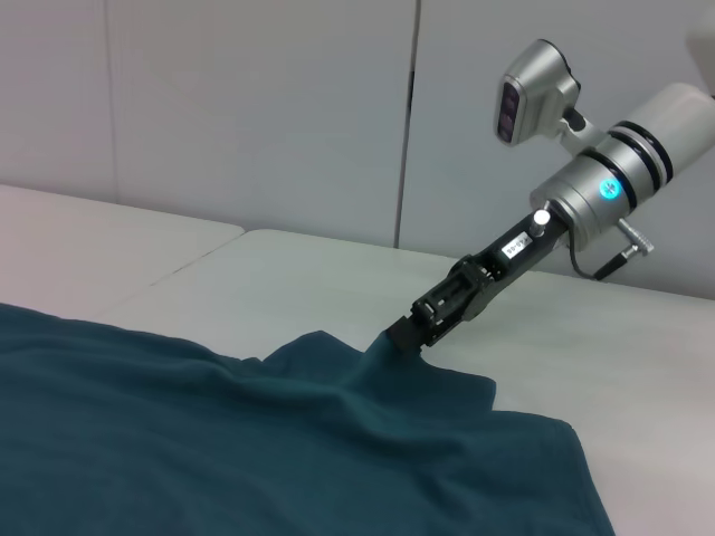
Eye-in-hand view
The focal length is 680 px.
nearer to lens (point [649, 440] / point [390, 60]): Point [649, 440].
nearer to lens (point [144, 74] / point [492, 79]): Point [492, 79].
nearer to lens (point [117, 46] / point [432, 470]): Point [432, 470].
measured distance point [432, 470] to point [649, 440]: 161 mm.
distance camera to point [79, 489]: 370 mm.
